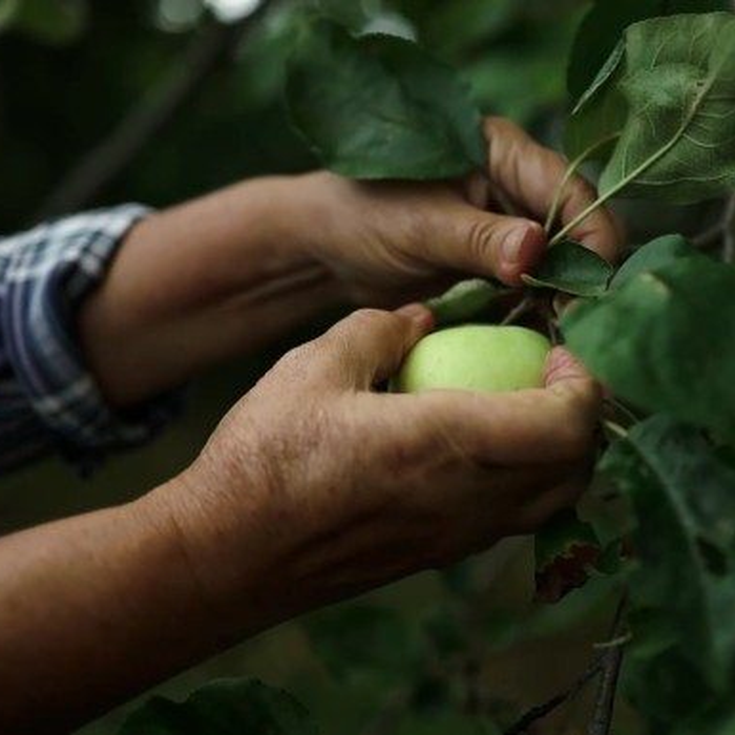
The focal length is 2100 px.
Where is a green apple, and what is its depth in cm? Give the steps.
Pixel: (476, 359)
Edge pixels: (399, 371), (550, 348)
Span in pixels = √((550 − 399)² + (371 − 348)²) = 153 px
Real span ≈ 5.5 cm
Depth = focal length × real span ÷ span in pixels = 2100 × 5.5 ÷ 153 = 75.5 cm
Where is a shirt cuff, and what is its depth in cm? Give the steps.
Pixel: (56, 338)
Edge pixels: (56, 220), (88, 468)
Span in pixels = √((88 − 56)² + (468 − 220)²) = 250 px
Real span ≈ 12.8 cm
Depth = focal length × real span ÷ span in pixels = 2100 × 12.8 ÷ 250 = 107.5 cm
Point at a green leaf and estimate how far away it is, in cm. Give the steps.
Pixel: (690, 539)
Edge pixels: (651, 417), (722, 684)
Span in pixels = √((722 − 651)² + (684 − 417)²) = 276 px
Real span ≈ 8.2 cm
Depth = focal length × real span ÷ span in pixels = 2100 × 8.2 ÷ 276 = 62.4 cm
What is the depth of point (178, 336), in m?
1.092
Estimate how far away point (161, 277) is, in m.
1.070
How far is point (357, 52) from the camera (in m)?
0.852
